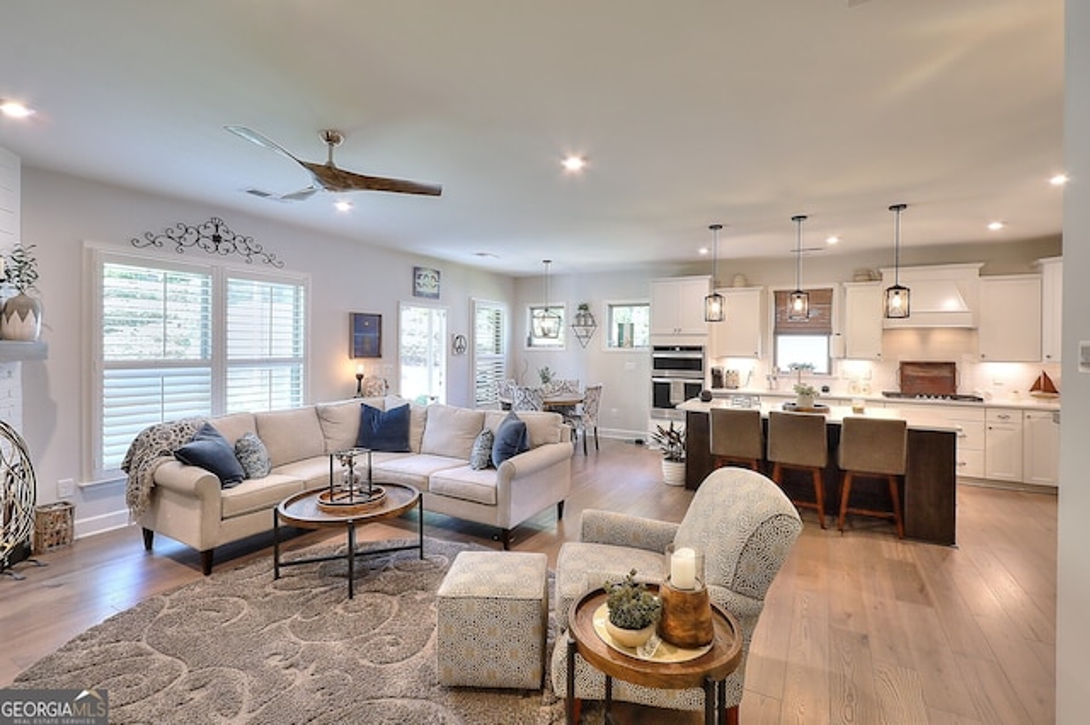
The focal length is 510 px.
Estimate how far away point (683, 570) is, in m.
1.575
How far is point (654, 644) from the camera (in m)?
1.554
